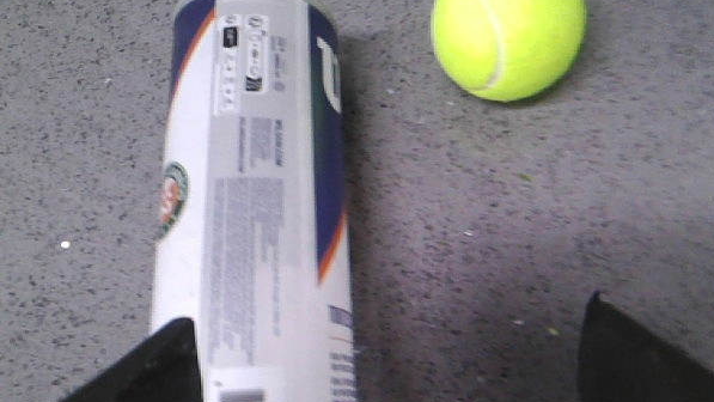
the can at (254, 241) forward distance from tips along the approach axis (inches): 3.5
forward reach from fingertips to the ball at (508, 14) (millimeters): 154
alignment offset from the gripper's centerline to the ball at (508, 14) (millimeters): right by 49 / up by 54
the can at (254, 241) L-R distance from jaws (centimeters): left by 4.7
